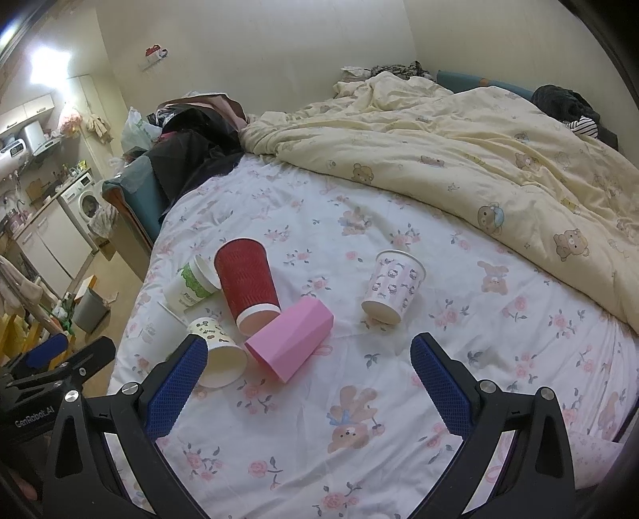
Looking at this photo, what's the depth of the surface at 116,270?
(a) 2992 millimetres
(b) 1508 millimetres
(b)
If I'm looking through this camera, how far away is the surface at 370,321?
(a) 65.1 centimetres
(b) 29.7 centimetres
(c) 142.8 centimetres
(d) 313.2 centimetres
(b)
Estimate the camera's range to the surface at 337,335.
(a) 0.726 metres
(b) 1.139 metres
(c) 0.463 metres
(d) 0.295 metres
(d)
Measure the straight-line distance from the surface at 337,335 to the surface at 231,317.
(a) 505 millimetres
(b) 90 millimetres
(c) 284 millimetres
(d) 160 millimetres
(d)
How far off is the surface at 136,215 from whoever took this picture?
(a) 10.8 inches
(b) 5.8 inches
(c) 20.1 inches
(c)
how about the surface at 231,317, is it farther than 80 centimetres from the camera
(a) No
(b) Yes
(a)
